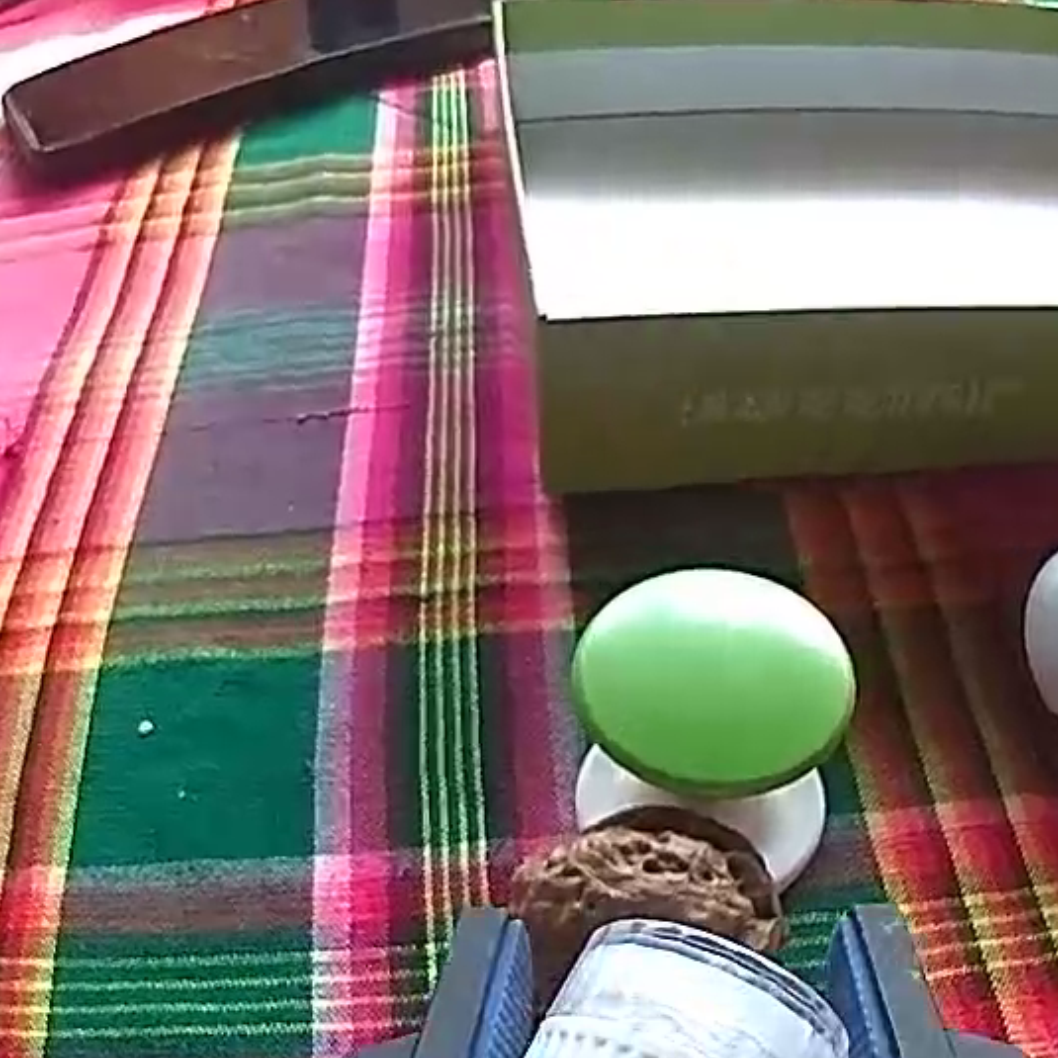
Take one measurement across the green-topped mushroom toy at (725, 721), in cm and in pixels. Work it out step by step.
Physical size ≈ 3.1 cm
Endpoints: (575, 685), (834, 747)
Size in the image = sqrt((834 - 575)^2 + (747 - 685)^2) = 266 px
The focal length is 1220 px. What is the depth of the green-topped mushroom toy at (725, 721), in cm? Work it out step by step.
Distance = focal length * physical size / size in the image = 1220 * 3.1 / 266 = 14.2 cm
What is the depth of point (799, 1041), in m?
0.104
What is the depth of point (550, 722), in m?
0.174
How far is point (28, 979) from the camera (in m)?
0.142
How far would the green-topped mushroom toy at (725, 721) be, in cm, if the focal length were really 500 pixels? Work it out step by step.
Distance = focal length * physical size / size in the image = 500 * 3.1 / 266 = 5.8 cm
